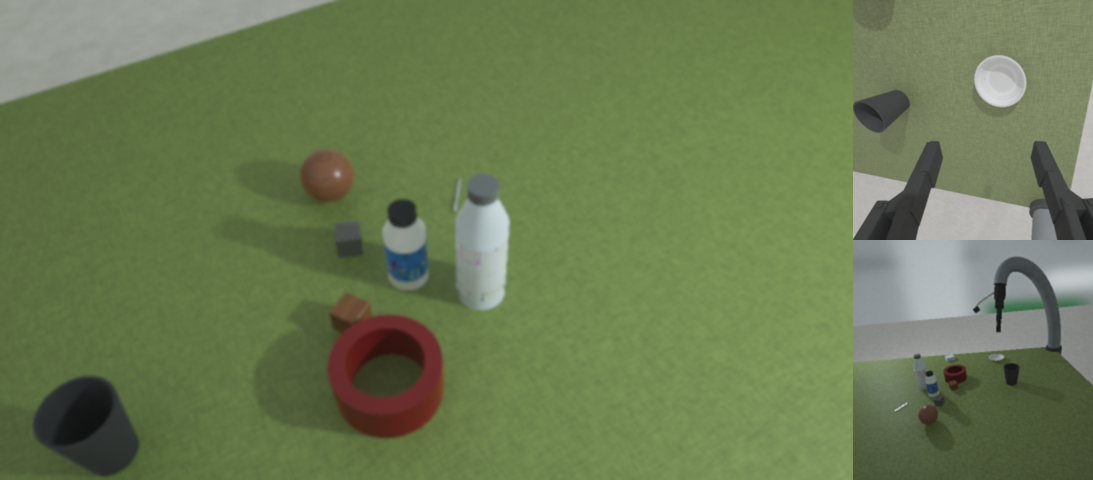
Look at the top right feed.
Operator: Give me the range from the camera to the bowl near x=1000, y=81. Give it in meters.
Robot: 0.271 meters.
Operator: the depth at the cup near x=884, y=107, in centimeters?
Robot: 32.3 centimeters.
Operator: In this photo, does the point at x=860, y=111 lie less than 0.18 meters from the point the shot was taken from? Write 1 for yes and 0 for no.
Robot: 0
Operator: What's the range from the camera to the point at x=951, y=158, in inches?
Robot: 17.2 inches.
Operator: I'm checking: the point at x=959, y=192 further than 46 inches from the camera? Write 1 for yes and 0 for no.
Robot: 0
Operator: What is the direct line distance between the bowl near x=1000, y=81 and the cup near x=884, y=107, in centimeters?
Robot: 22.0 centimeters.
